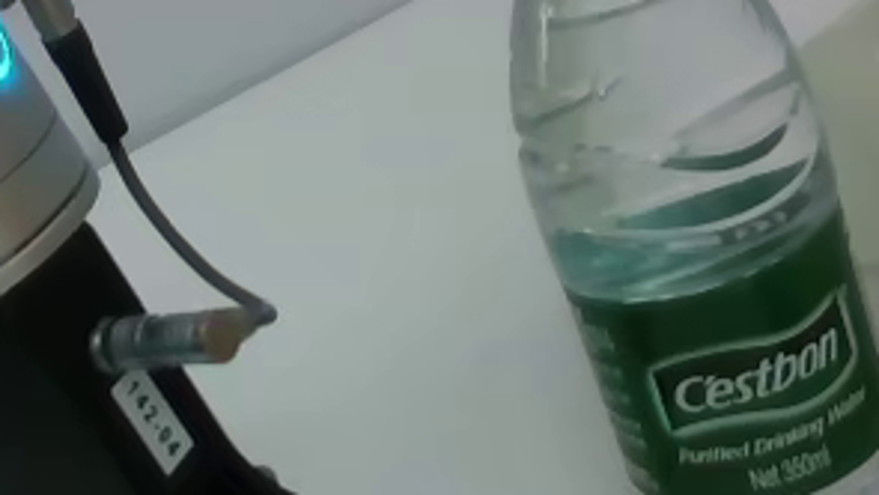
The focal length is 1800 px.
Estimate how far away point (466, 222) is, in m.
0.638
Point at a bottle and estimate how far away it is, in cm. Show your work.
Location: (677, 180)
Edges: (544, 233), (823, 145)
Apparent span = sqrt((823 - 544)**2 + (233 - 145)**2) = 293 px
Real span ~ 5.6 cm
Distance = focal length * real span / apparent span = 1800 * 5.6 / 293 = 34.4 cm
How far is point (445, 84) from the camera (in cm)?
77.4
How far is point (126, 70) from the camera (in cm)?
84.8
